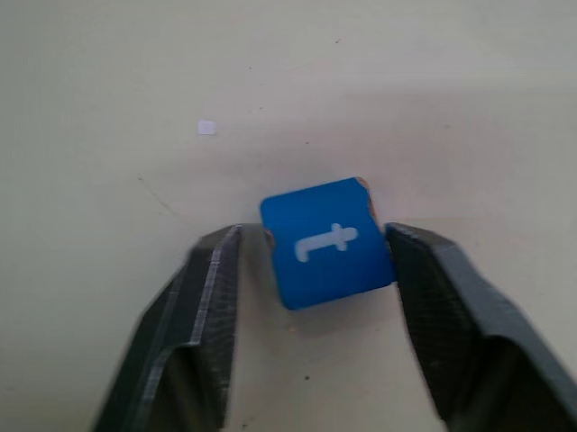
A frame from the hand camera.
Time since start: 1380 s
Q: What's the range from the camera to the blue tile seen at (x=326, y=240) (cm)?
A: Its depth is about 9.7 centimetres.
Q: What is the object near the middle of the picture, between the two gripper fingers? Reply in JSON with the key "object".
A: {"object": "block"}
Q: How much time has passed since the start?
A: 1380 s
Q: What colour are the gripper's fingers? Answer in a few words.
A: Black or dark grey.
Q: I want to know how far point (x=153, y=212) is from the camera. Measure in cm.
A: 10.5 centimetres.
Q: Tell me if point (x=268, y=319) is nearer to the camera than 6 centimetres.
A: no
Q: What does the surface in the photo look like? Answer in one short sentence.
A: It is a plain, pale surface with a few small dark specks and marks.
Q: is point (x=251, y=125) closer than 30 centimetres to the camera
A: yes
